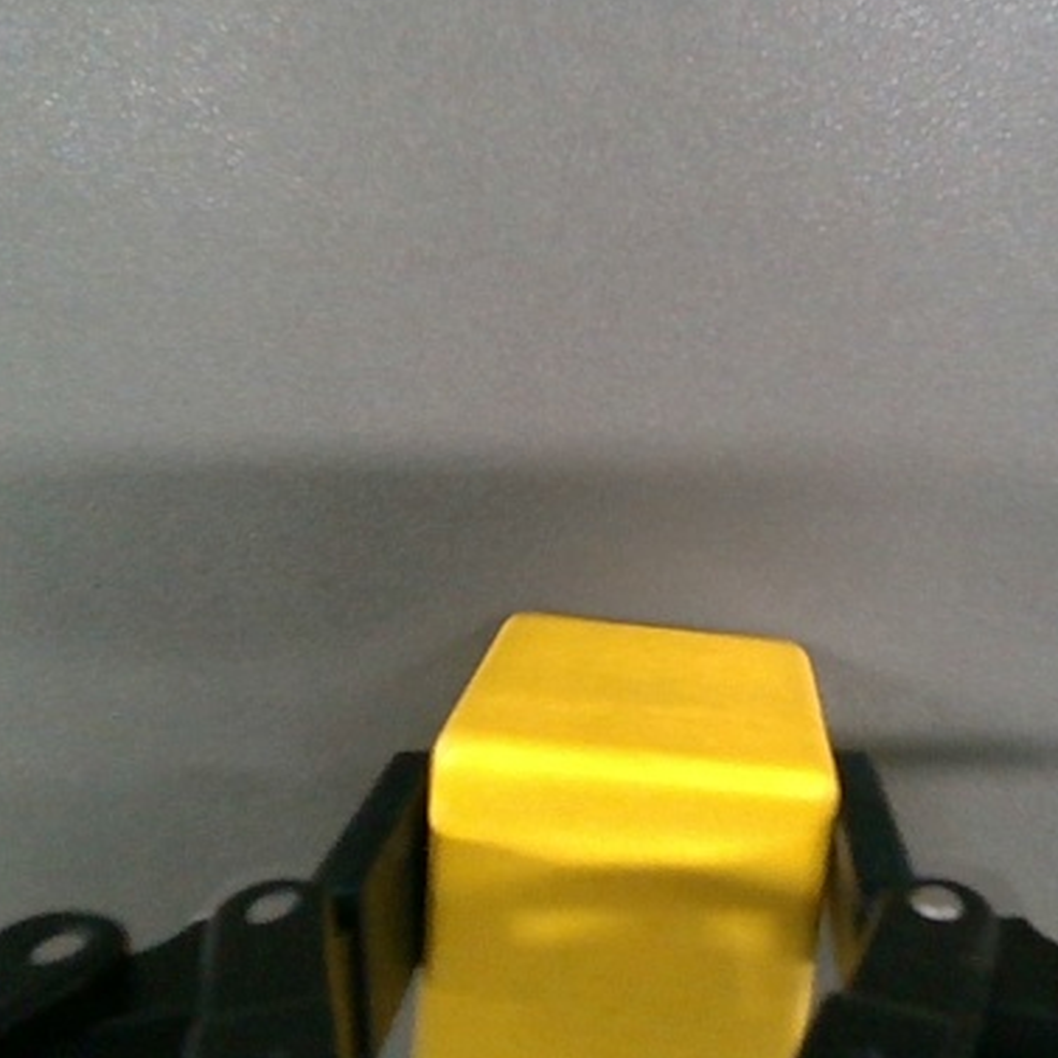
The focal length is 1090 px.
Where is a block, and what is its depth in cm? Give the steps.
Pixel: (632, 781)
Edge pixels: (430, 848), (824, 884)
Size in the image = √((824 − 430)² + (884 − 848)²) = 396 px
Actual size ≈ 4.9 cm
Depth = focal length × actual size ÷ size in the image = 1090 × 4.9 ÷ 396 = 13.5 cm
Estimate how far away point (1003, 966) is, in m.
0.109
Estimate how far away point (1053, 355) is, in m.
0.174
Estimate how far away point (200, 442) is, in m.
0.176
